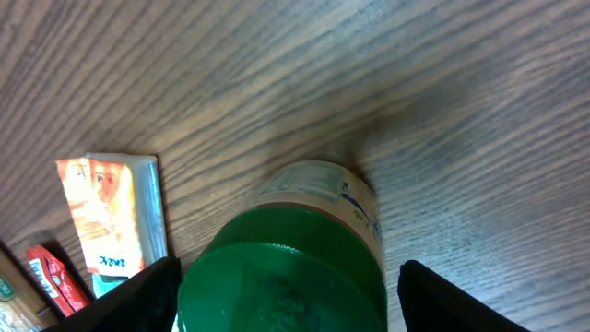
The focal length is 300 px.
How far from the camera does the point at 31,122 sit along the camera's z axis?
19.7 cm

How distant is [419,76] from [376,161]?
4.4 centimetres

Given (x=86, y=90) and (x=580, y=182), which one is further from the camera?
(x=86, y=90)

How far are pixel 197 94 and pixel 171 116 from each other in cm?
2.2

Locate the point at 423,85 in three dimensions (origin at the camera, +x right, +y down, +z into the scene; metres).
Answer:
(0.060, -0.036, 0.135)

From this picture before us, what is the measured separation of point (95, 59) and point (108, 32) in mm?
18

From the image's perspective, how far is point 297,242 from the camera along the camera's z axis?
0.081 meters

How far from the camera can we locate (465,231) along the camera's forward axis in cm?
14.9

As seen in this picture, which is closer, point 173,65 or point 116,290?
point 116,290

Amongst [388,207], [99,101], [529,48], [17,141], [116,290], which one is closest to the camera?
[116,290]

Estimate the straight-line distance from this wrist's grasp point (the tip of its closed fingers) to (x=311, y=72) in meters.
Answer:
0.095

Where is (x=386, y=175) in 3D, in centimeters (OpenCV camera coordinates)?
(4.8, 0.6, 15.1)

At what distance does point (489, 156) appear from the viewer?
0.137 meters

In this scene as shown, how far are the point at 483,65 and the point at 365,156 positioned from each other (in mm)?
64

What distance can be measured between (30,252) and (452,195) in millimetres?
291

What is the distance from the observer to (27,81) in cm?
18.9

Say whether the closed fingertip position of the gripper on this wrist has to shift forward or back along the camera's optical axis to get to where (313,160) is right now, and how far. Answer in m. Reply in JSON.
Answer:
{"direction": "forward", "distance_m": 0.062}

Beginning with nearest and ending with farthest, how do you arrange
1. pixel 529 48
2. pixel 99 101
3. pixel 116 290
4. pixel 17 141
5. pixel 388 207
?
pixel 116 290 < pixel 529 48 < pixel 388 207 < pixel 99 101 < pixel 17 141

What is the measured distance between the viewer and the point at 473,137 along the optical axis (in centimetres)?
13.6

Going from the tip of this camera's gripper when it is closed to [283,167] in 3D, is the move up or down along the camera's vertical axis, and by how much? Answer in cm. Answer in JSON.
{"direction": "up", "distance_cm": 3.3}

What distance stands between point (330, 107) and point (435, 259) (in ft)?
0.319

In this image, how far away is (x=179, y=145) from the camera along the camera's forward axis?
174 mm

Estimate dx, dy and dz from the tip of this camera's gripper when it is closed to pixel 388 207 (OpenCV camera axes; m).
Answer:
(0.050, -0.013, 0.060)

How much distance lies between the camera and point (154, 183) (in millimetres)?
177

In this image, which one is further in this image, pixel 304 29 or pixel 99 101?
pixel 99 101

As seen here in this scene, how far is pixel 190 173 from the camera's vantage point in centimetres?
17.8

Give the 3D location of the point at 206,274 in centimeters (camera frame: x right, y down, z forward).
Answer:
(-2.5, 3.2, 8.6)
